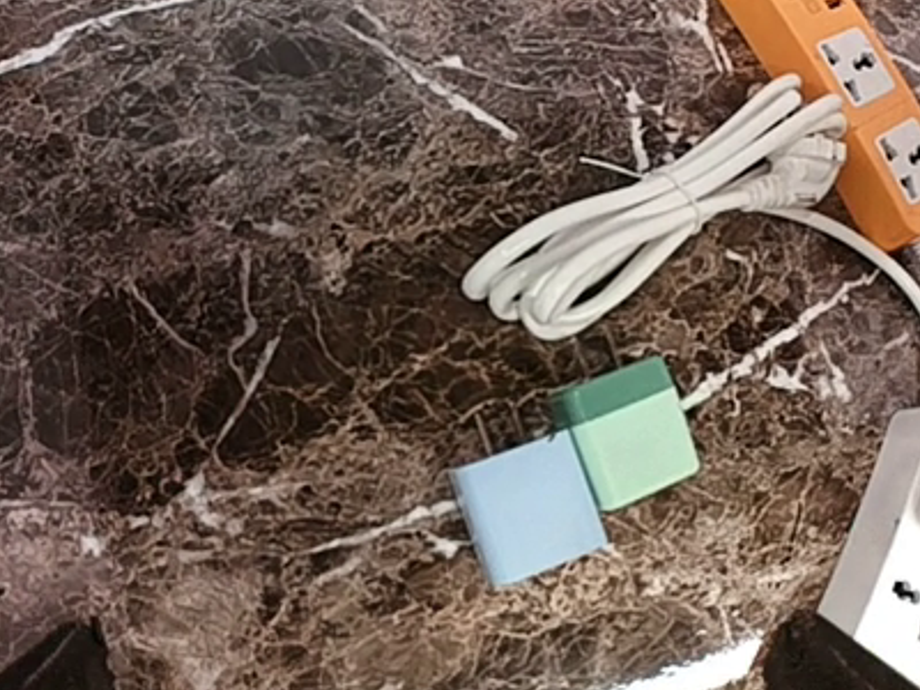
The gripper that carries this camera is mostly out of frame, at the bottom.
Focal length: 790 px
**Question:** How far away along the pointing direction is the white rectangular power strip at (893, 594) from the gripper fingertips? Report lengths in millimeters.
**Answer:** Roughly 113 mm.

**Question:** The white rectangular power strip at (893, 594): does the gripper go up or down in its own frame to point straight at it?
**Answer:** Down.

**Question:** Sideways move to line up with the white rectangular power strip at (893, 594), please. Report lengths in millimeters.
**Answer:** 174 mm to the right.

